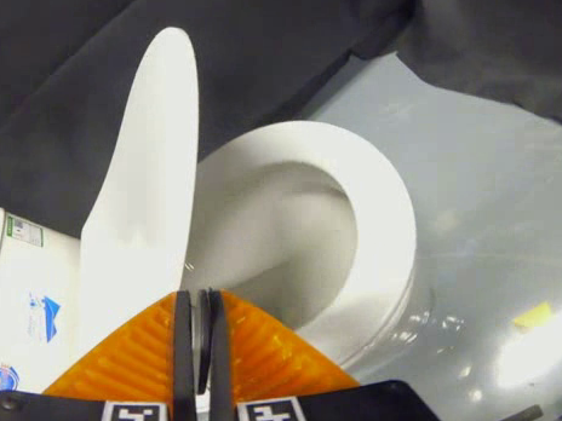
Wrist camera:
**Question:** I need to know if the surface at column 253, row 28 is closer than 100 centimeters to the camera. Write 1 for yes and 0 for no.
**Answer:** 1

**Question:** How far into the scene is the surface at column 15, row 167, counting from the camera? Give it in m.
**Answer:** ~0.810 meters

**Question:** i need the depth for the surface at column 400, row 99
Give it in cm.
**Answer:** ~102.1 centimeters

